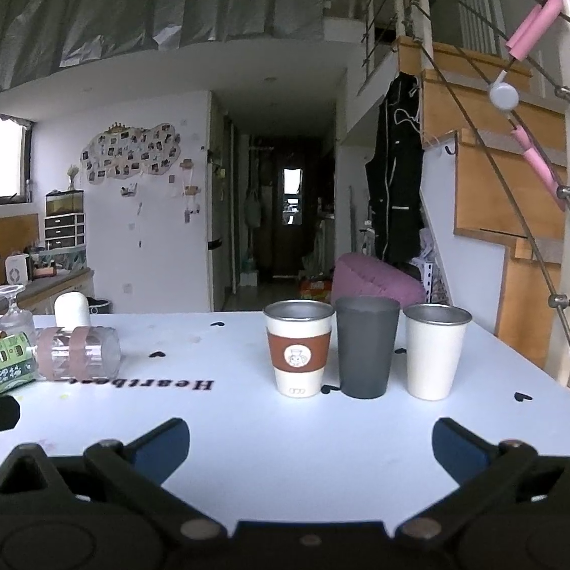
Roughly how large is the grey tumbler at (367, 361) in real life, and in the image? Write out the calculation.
Physical span ≈ 12.2 cm
Edges: (367, 296), (367, 398)
Span in the image = 398 − 296 = 102 px
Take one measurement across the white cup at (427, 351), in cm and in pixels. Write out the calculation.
Physical span ≈ 6.2 cm
Edges: (407, 351), (461, 351)
Span in the image = 461 − 407 = 54 px
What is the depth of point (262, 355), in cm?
55.5
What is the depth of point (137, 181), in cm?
260.4
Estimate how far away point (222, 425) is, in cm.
37.4
